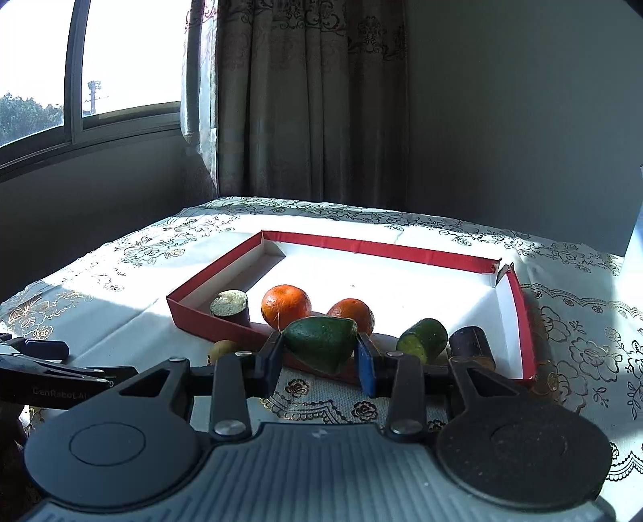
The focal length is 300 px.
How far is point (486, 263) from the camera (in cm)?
31.9
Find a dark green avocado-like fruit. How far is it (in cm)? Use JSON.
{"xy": [322, 341], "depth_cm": 12.3}
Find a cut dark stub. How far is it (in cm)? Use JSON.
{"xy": [228, 305], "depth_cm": 25.4}
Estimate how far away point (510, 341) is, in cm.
23.1
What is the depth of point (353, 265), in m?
0.373
